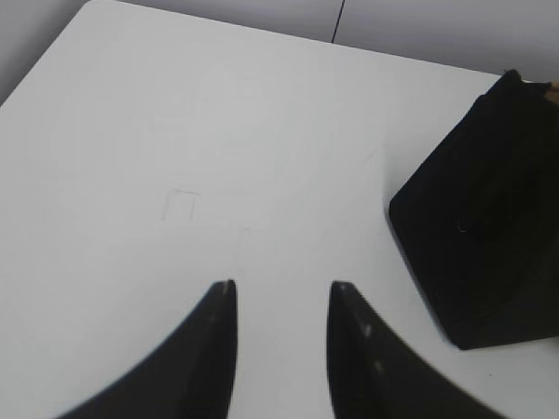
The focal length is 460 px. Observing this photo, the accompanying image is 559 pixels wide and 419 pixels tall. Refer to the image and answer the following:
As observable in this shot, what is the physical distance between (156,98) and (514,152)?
1.290 feet

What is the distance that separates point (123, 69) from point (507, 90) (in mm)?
443

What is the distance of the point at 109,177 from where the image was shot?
17.78 inches

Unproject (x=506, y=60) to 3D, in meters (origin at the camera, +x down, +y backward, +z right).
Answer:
(-0.231, -0.706, 0.350)

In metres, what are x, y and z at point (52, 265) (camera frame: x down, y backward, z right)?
(0.046, -0.380, -0.186)

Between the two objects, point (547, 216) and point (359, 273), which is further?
point (359, 273)

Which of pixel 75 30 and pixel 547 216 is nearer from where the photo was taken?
pixel 547 216

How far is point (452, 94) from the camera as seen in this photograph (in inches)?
25.19

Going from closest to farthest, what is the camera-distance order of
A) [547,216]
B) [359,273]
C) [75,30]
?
[547,216], [359,273], [75,30]

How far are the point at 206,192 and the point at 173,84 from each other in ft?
0.603

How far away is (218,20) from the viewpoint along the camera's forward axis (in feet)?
2.450

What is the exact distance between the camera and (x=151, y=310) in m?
0.370

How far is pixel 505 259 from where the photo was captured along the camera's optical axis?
0.328m

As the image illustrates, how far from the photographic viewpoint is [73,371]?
1.089 feet

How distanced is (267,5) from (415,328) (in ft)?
1.761

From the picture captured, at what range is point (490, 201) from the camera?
1.108ft

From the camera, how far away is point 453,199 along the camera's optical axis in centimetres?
37.5

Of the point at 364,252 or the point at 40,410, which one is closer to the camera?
the point at 40,410

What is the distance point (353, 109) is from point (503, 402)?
1.206ft

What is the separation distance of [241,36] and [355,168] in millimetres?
289

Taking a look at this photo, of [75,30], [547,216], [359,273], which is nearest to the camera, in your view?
[547,216]

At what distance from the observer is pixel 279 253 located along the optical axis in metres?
0.425

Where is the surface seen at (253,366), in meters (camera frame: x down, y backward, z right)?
(0.119, -0.354, -0.020)
